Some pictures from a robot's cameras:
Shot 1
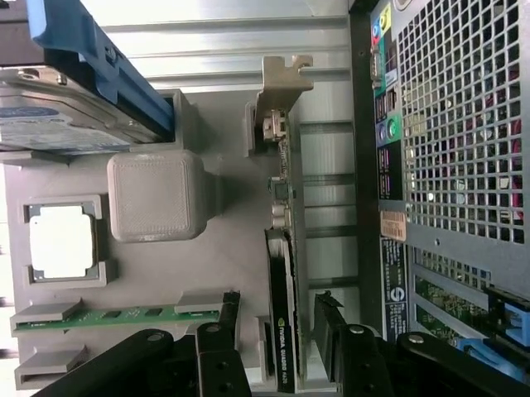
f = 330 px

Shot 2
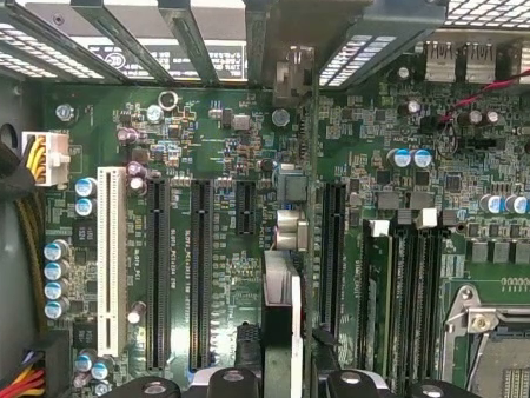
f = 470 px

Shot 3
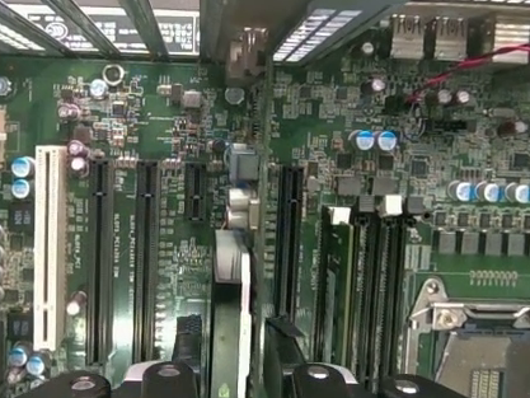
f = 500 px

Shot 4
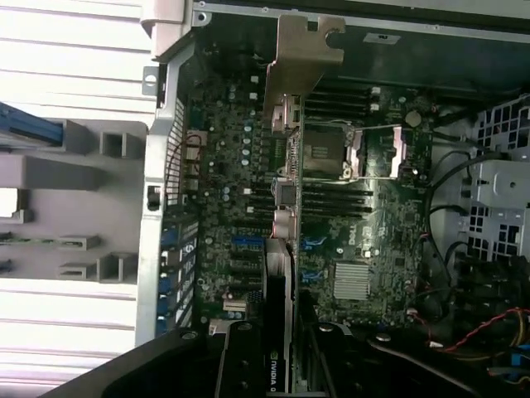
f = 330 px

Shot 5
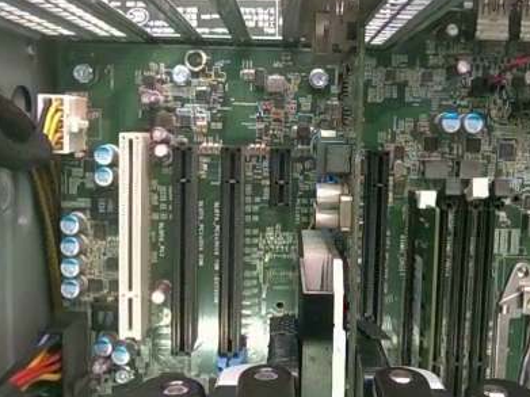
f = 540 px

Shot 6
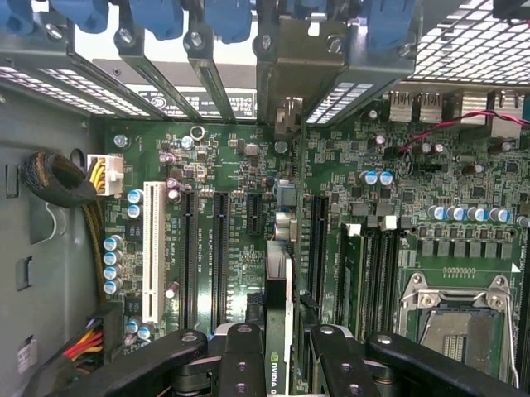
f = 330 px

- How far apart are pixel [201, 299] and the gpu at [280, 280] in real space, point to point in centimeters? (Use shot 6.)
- around 9.5 centimeters
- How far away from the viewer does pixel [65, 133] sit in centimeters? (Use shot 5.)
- around 20.8 centimeters
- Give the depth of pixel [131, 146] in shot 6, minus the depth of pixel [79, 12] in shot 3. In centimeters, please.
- 6.8 centimeters
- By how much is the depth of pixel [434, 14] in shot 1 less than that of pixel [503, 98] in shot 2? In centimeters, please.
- 6.3 centimeters
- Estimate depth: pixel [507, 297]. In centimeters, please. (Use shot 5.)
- around 23.2 centimeters
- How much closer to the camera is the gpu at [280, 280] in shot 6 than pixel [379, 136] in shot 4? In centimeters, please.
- 27.6 centimeters
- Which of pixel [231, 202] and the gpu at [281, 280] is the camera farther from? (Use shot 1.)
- pixel [231, 202]
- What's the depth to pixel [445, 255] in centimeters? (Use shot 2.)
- around 22.4 centimeters
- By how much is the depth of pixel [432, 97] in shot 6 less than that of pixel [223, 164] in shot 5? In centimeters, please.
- 4.2 centimeters
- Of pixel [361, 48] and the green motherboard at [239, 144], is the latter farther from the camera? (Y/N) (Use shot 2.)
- Y
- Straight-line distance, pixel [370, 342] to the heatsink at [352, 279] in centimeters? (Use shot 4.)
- around 32.5 centimeters
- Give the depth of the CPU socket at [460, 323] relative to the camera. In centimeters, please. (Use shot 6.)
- around 21.4 centimeters
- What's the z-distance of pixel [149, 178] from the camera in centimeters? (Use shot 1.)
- around 10.2 centimeters
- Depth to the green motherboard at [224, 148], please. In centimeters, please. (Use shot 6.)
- around 20.5 centimeters
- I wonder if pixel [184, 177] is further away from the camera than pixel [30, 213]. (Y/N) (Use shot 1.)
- N
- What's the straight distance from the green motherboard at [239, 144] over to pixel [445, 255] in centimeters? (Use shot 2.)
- around 11.2 centimeters
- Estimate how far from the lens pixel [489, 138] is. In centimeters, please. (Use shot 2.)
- around 21.7 centimeters
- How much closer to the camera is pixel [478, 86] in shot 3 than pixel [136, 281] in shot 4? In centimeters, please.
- 19.0 centimeters
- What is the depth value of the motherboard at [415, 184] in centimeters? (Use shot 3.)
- around 23.0 centimeters
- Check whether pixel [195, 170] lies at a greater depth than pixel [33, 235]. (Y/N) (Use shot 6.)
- Y
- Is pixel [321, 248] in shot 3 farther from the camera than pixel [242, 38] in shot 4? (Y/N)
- N
